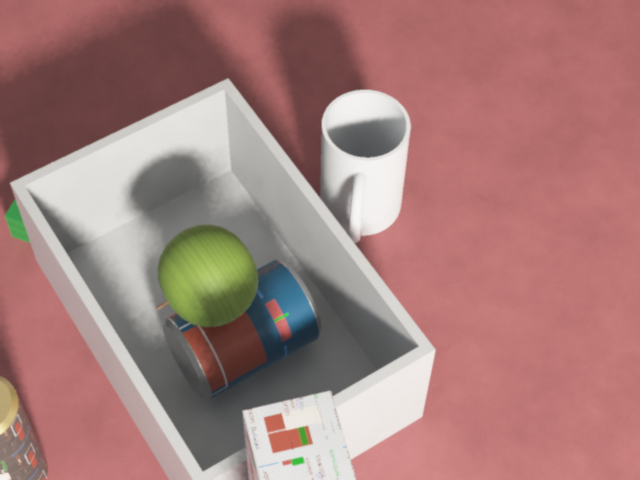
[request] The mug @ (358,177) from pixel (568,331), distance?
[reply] It comes to 22.4 centimeters.
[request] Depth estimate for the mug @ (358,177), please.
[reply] I'd say 104.2 centimeters.
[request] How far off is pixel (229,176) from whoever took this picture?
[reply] Around 115.7 centimeters.
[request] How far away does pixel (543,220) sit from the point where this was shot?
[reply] The depth is 114.0 centimeters.
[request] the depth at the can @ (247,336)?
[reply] Looks like 99.6 centimeters.
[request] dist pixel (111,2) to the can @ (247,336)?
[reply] Around 44.1 centimeters.
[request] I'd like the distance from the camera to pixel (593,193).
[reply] It's roughly 115.6 centimeters from the lens.
